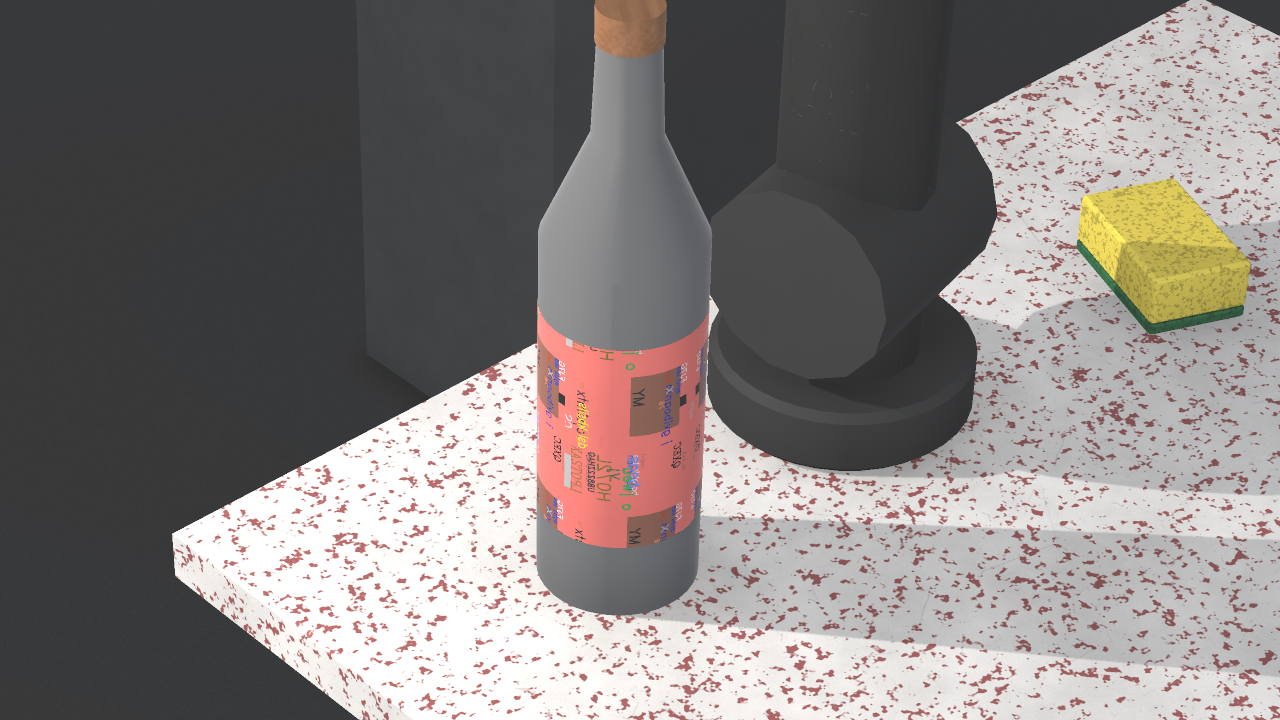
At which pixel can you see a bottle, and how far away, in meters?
(622, 342), 1.464 meters

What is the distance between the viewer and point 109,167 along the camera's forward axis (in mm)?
3526

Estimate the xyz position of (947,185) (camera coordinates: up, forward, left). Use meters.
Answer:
(0.084, 1.620, -0.147)

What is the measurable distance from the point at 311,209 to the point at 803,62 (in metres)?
1.96

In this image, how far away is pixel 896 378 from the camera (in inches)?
64.96

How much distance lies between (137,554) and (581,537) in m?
1.54

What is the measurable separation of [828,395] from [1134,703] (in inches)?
8.87

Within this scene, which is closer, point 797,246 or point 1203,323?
point 797,246

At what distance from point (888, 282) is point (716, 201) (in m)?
1.93

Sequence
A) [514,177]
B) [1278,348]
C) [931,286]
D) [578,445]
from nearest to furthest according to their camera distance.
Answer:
1. [578,445]
2. [931,286]
3. [1278,348]
4. [514,177]

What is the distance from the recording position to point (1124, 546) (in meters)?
1.60

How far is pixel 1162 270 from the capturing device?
1732 millimetres

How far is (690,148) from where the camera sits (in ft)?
11.75

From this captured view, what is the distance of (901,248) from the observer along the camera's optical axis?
1.58m

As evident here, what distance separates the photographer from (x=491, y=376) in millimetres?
1703

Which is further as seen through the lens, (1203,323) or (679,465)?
(1203,323)

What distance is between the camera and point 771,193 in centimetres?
158.1

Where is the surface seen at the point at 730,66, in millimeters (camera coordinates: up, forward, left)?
(323, 3718, -99)
